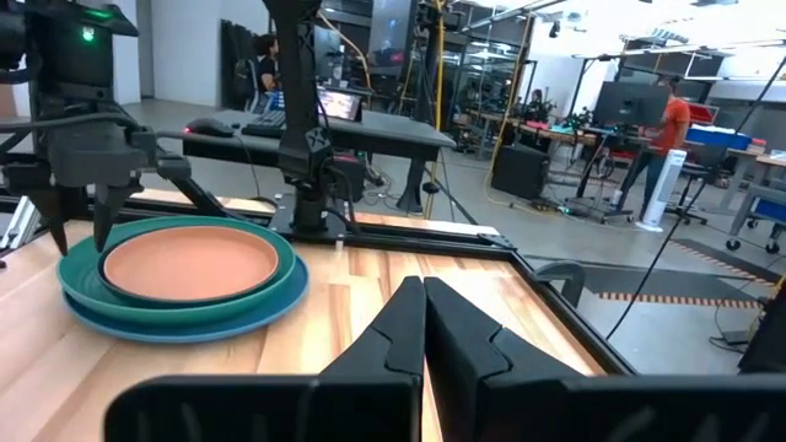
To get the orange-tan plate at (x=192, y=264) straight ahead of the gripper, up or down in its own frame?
You'd move down.
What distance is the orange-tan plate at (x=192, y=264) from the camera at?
47.3 centimetres or so.
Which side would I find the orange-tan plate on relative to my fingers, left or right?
Going by the photo, left.
